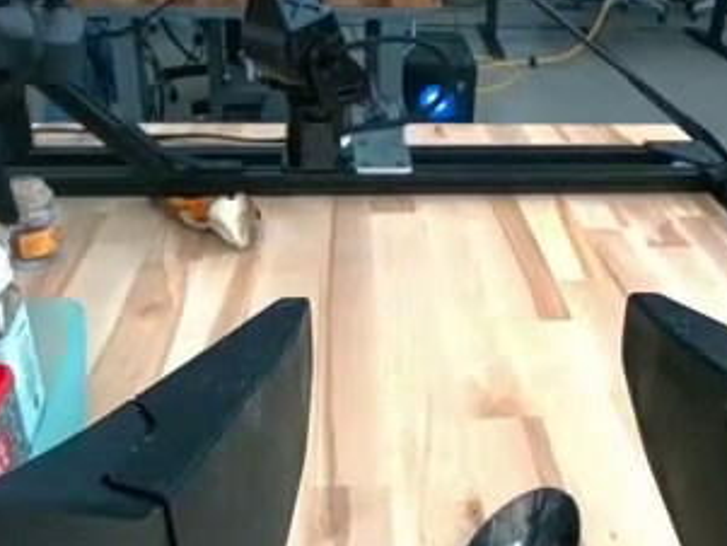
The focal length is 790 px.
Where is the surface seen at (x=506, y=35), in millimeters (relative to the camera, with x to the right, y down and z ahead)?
(833, -1383, 4441)

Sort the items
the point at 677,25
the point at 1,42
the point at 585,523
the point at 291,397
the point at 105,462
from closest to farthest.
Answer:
the point at 105,462 < the point at 291,397 < the point at 585,523 < the point at 1,42 < the point at 677,25

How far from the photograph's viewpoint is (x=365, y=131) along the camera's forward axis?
2.541 ft

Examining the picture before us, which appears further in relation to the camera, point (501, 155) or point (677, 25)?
point (677, 25)

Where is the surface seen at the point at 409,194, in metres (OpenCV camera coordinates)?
(0.043, -0.073, 0.718)

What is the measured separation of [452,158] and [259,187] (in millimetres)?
187

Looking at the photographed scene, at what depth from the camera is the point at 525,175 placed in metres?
0.719

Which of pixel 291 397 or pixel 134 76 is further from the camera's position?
pixel 134 76

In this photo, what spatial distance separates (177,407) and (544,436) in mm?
396

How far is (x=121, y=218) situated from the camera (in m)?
0.675

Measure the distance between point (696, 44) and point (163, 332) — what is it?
4669 millimetres

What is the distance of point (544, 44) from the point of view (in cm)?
427.1

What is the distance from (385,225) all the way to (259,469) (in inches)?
23.02

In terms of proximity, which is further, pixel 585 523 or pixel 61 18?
pixel 61 18

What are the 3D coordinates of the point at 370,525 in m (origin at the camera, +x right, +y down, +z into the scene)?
(0.005, 0.122, 0.394)

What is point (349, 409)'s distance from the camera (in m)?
0.467

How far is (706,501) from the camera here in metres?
0.085

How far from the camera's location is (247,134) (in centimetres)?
82.7

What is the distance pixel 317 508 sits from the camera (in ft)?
1.323

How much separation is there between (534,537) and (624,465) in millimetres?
95

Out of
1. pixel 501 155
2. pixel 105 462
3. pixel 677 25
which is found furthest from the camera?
pixel 677 25

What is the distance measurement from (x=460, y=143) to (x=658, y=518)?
0.484m

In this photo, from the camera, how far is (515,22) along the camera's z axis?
4.681 meters
